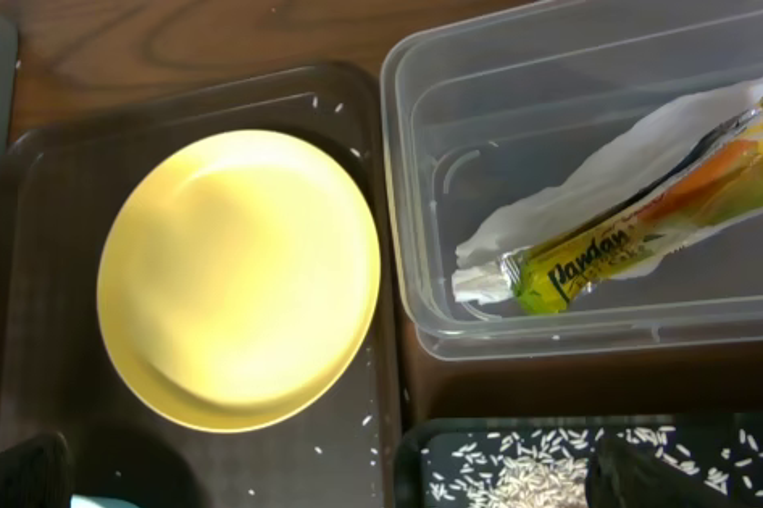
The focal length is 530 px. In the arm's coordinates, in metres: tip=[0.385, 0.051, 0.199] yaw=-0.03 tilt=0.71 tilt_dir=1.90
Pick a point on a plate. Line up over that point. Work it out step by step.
Plate: pixel (239, 271)
Where the gripper would land: (430, 433)
Gap right in the image: about -0.115 m
Gap up in the image: about 0.098 m
Image right, in the arm's axes = (cos(yaw), sin(yaw)) = (cos(-0.03), sin(-0.03)) = (1.000, -0.030)
Image up, in the arm's axes = (-sin(yaw), cos(yaw)) = (0.030, 1.000)
Move = gap right * image right + gap up * image up = -0.115 * (1.000, -0.030) + 0.098 * (0.030, 1.000) = (-0.112, 0.101) m
New position = tip + move = (0.385, 0.051) + (-0.112, 0.101) = (0.273, 0.152) m
Length of the move = sqrt((-0.112)^2 + 0.101^2) = 0.151 m
Lined up before the move (within 0.02 m)? 0.151 >= 0.02, so no
